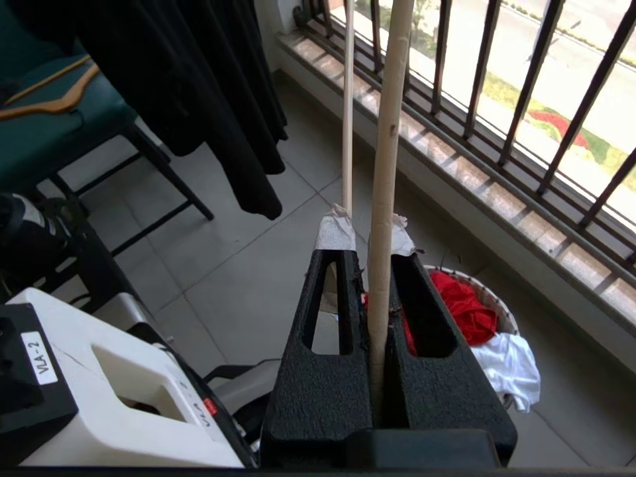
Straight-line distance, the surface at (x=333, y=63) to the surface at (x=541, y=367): 116.1 centimeters.
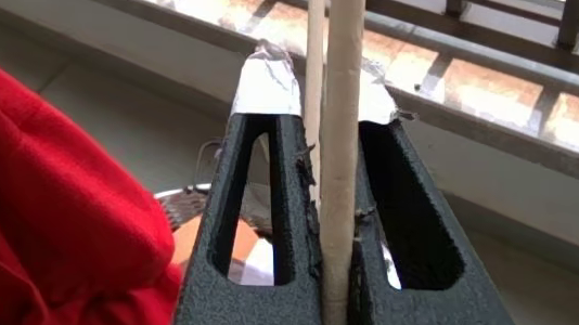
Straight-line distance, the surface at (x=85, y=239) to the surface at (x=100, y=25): 73.0 centimeters.
